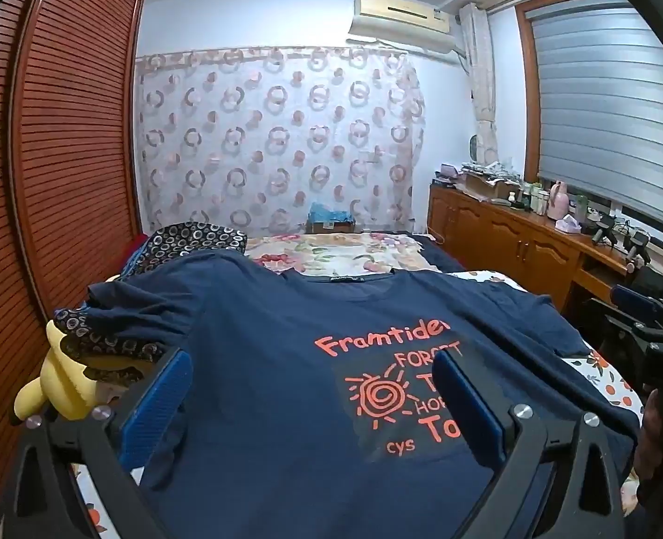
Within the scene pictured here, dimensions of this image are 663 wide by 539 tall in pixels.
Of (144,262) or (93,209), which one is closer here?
(144,262)

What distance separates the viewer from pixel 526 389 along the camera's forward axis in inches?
10.31

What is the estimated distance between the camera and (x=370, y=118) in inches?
78.85

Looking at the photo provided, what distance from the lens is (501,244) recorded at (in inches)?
61.67

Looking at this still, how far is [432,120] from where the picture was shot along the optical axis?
2092 mm

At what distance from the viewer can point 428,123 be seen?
2101mm

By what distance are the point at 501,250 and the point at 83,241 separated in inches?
82.22

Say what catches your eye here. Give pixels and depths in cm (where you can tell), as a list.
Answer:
- patterned dark cloth [104,340]: 20.9 cm
- yellow plush toy [58,386]
- floral sheet [610,377]

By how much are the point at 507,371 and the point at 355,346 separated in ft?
0.653

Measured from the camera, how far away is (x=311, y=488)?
6.83 inches

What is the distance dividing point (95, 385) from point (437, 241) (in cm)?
246.3

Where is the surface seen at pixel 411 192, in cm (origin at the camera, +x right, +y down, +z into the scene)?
(68.0, -64.0, 229.9)

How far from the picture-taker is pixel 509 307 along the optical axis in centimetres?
42.9

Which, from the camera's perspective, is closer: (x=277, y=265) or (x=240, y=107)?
(x=277, y=265)

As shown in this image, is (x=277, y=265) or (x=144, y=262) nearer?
(x=144, y=262)

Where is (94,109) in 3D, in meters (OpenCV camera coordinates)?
(-0.853, -0.590, 0.653)

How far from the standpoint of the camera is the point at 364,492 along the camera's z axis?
0.564 feet

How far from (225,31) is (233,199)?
1388 millimetres
